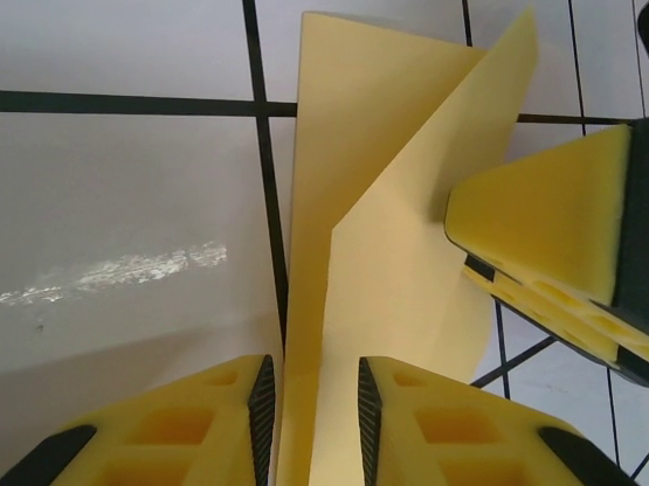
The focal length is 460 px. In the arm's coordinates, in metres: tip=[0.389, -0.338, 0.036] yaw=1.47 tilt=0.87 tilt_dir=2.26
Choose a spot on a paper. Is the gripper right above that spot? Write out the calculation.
Paper: at (371, 70)
Going straight down, the gripper lands at: (251, 356)
Error right in the image ≈ 0.040 m
Error up in the image ≈ 0.082 m
Image right, in the arm's axes = (cos(yaw), sin(yaw)) = (cos(1.47), sin(1.47)) = (0.101, 0.995)
Image up, in the arm's axes = (-sin(yaw), cos(yaw)) = (-0.995, 0.101)
Move = error right × image right + error up × image up = 0.040 × (0.101, 0.995) + 0.082 × (-0.995, 0.101) = (-0.078, 0.048) m
Target = tip + move = (0.389, -0.338) + (-0.078, 0.048) = (0.311, -0.290) m
Distance to move = √((-0.078)² + 0.048²) = 0.092 m
Lined up (within 0.02 m)? 0.092 ≥ 0.02, so no
